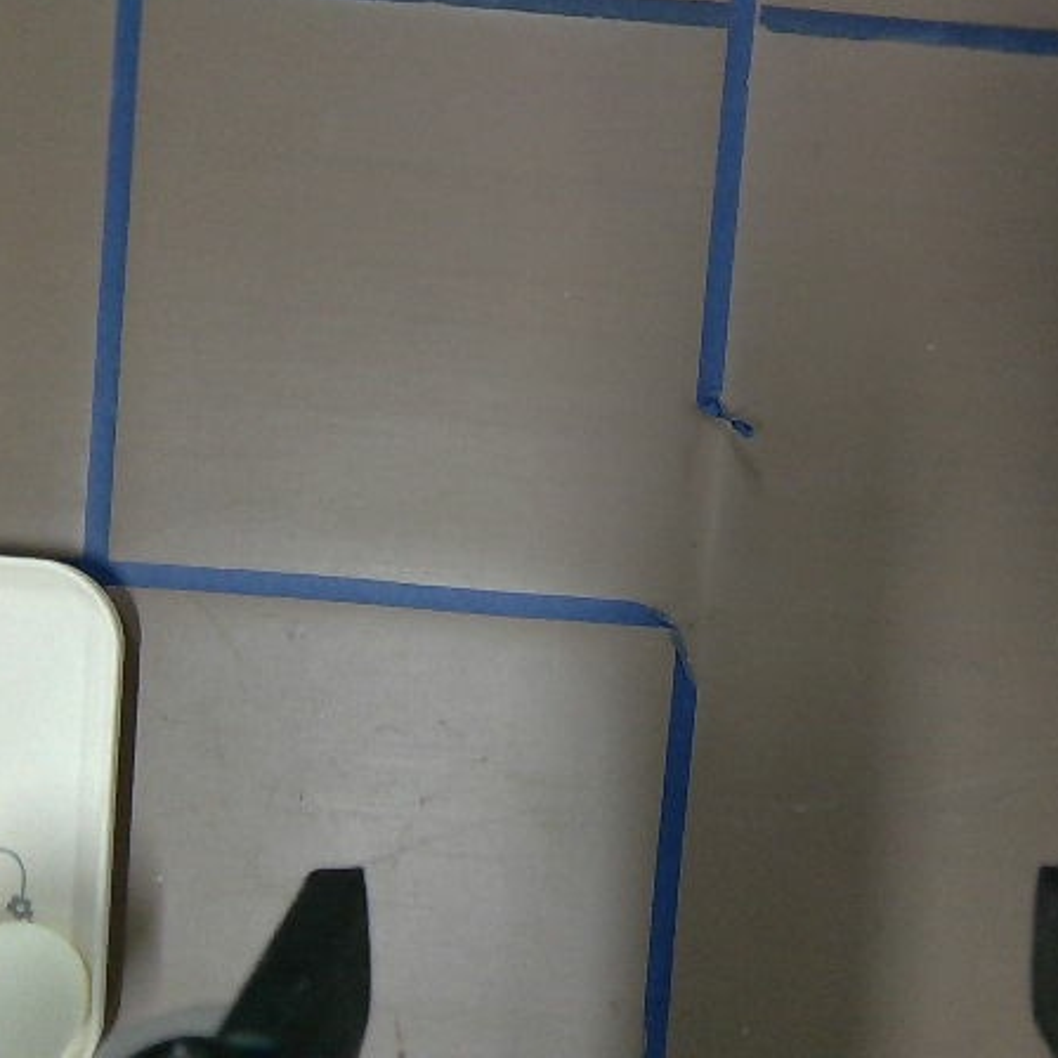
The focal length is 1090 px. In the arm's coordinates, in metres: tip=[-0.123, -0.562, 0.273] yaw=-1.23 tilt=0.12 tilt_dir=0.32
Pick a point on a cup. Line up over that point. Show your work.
Cup: at (3, 993)
Spot straight below the gripper: (664, 640)
Error right in the picture ~ -0.243 m
Error up in the picture ~ -0.116 m
Picture right, in the arm's axes = (cos(yaw), sin(yaw)) = (cos(-1.23), sin(-1.23)) = (0.334, -0.942)
Picture up, in the arm's axes = (-sin(yaw), cos(yaw)) = (0.942, 0.334)
Move = error right * picture right + error up * picture up = -0.243 * (0.334, -0.942) + (-0.116) * (0.942, 0.334) = (-0.190, 0.190) m
Target = tip + move = (-0.123, -0.562) + (-0.190, 0.190) = (-0.313, -0.372) m
Length of the move = sqrt((-0.190)**2 + 0.190**2) = 0.269 m
Lined up to begin with (within 0.02 m)? 0.269 >= 0.02, so no
